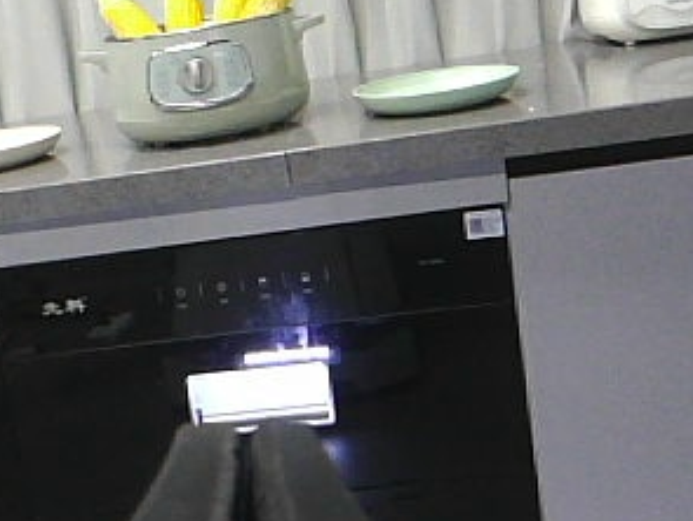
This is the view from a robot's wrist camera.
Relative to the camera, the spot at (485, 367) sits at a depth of 133.2 centimeters.
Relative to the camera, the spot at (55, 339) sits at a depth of 132.9 centimeters.
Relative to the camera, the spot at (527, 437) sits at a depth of 135.1 centimeters.
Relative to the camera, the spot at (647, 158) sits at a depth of 124.7 centimeters.
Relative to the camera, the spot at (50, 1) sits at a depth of 195.4 centimeters.
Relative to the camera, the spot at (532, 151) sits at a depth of 124.9 centimeters.
